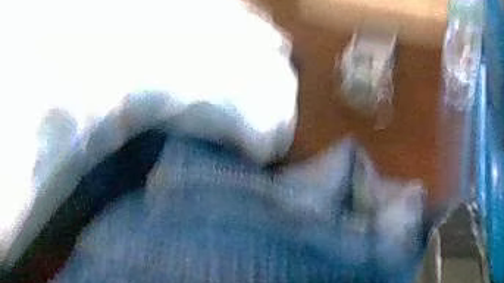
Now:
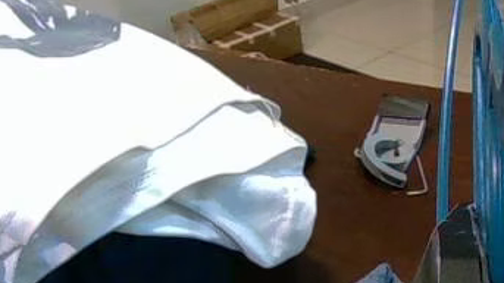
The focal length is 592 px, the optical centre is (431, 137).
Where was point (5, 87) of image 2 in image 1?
[72, 6]
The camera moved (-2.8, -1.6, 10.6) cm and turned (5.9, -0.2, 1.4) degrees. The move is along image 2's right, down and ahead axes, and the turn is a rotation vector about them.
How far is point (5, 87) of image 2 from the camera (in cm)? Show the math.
Match in image 1: (72, 6)
Lens distortion: small
Without the rotation = (72, 6) rotated by (-5.9, 0.2, -1.4) degrees = (78, 77)
Parallax in x = 78 - 5 = 73 px
Pixels from centre = 78 - 431 = -353 px
Depth = (focal length * move right - pixels from centre * move ahead) / parallax = (592 * (-2.8) - (-353) * 10.6) / 73 = (-1657.6 - (-3741.8)) / 73 = 2084.2 / 73 = 28.6 cm
